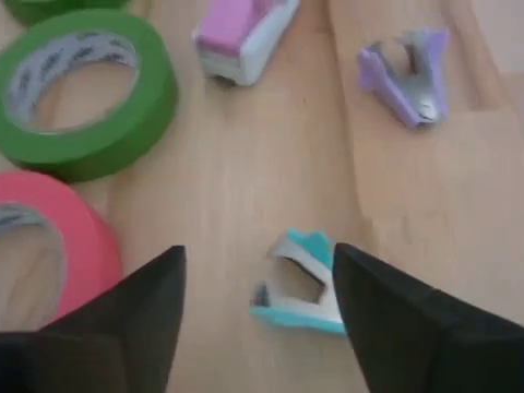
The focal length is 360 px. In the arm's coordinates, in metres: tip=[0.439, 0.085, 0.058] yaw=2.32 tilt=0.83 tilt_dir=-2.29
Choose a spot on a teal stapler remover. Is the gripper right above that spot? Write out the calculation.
Teal stapler remover: pixel (311, 313)
Spot straight below the gripper: (265, 294)
Gap right in the picture ≈ 0.019 m
Gap up in the picture ≈ -0.008 m
Picture right, in the arm's axes = (cos(yaw), sin(yaw)) = (cos(2.32), sin(2.32)) = (-0.681, 0.732)
Picture up, in the arm's axes = (-sin(yaw), cos(yaw)) = (-0.732, -0.681)
Move = gap right × picture right + gap up × picture up = 0.019 × (-0.681, 0.732) + (-0.008) × (-0.732, -0.681) = (-0.007, 0.019) m
Target = tip + move = (0.439, 0.085) + (-0.007, 0.019) = (0.432, 0.104) m
Distance to move = √((-0.007)² + 0.019²) = 0.02025 m
Lined up (within 0.02 m)? 0.02025 ≥ 0.02, so no
